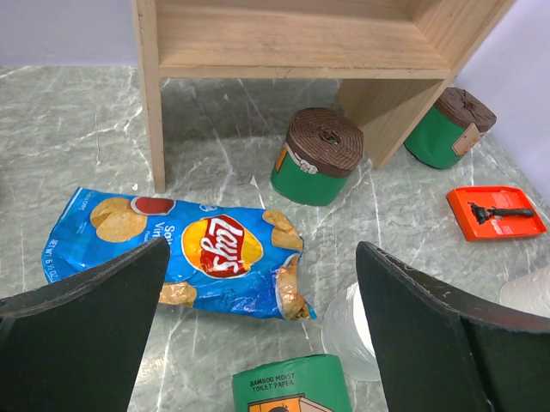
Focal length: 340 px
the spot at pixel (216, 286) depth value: 36.7cm.
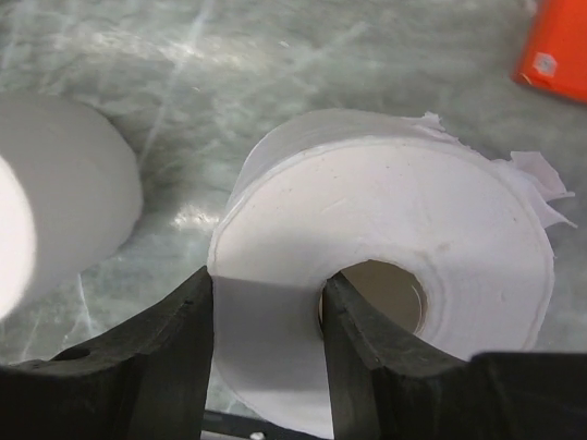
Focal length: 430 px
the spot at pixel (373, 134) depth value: 11.8cm.
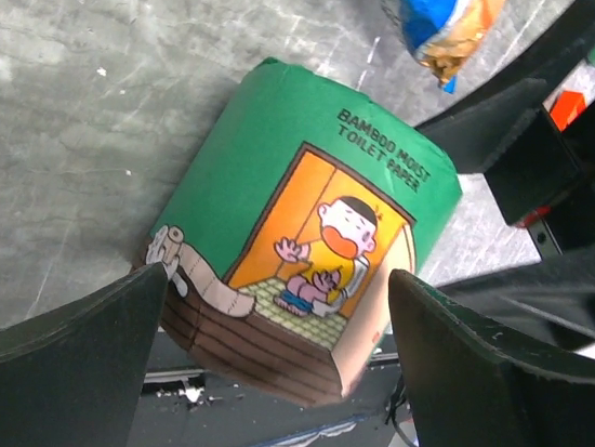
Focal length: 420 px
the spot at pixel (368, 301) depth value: 15.7cm.
